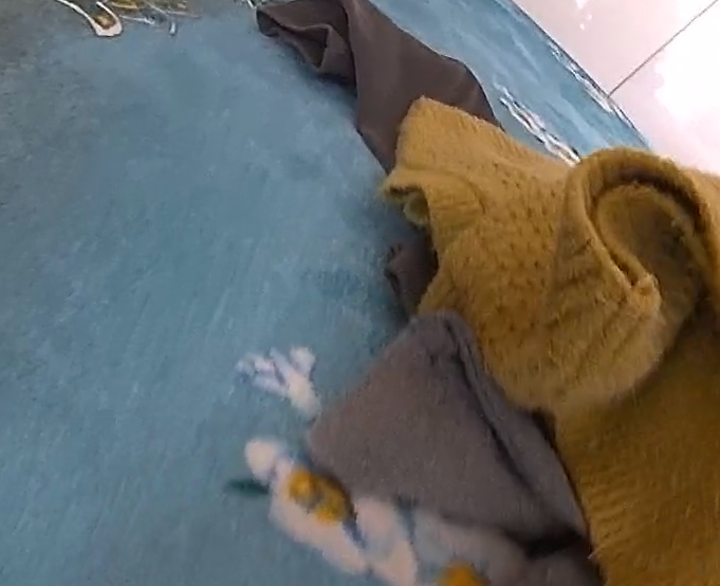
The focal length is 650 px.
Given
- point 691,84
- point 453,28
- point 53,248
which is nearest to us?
point 53,248

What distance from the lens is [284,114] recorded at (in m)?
0.36

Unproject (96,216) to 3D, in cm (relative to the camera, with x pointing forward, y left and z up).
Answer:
(22.9, 9.8, 3.1)

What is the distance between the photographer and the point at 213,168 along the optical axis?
0.952 ft

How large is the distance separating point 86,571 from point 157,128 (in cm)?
20.2

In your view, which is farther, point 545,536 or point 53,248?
point 545,536

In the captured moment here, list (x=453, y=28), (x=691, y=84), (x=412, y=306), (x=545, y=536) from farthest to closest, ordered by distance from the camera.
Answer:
(x=691, y=84) → (x=453, y=28) → (x=412, y=306) → (x=545, y=536)

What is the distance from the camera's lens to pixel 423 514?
230mm

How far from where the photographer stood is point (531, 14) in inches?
55.38

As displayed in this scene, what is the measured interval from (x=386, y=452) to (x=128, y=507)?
95 millimetres

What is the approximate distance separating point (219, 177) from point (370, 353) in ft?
0.35

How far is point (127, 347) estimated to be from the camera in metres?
0.20

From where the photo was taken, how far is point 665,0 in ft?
4.26

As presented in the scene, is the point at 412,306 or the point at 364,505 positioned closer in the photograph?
the point at 364,505

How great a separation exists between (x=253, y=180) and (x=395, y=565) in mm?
185

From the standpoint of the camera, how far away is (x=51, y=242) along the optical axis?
0.681 feet

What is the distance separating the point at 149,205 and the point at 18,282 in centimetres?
7.2

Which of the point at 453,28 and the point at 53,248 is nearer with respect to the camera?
the point at 53,248

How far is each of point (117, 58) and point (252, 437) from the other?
212 millimetres

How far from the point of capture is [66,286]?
0.657ft

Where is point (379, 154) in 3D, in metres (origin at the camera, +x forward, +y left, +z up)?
(0.395, -0.011, 0.085)

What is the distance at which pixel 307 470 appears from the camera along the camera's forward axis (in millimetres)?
214

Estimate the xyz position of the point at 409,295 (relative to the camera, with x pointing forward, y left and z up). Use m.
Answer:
(0.303, -0.023, -0.001)
